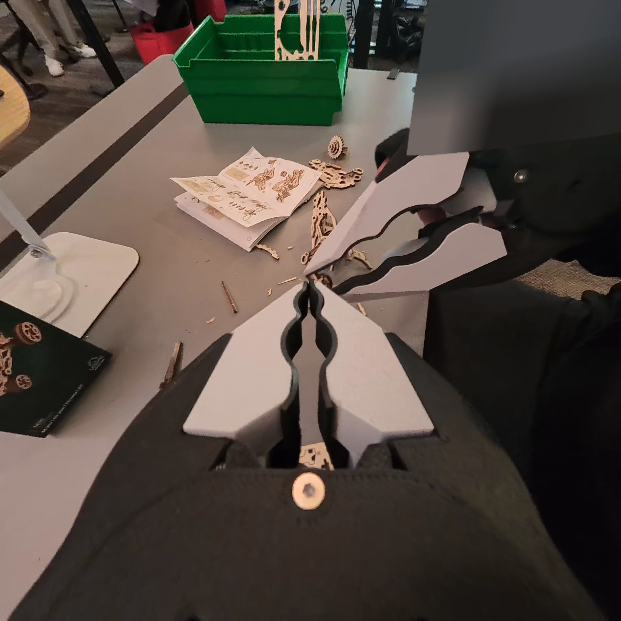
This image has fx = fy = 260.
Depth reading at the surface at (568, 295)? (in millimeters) About 1076 millimetres from the camera.
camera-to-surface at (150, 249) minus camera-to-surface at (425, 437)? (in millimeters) by 315 millimetres
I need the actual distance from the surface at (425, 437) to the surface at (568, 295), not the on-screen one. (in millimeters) About 1454 millimetres apart.
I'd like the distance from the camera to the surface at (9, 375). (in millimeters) Maybe 222 millimetres.
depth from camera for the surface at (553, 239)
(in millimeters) It's 128 millimetres away.
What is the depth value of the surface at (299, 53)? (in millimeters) Depth: 534 millimetres.
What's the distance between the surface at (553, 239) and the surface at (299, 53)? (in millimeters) The distance is about 654 millimetres.
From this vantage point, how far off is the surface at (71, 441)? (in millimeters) It's 260 millimetres away.
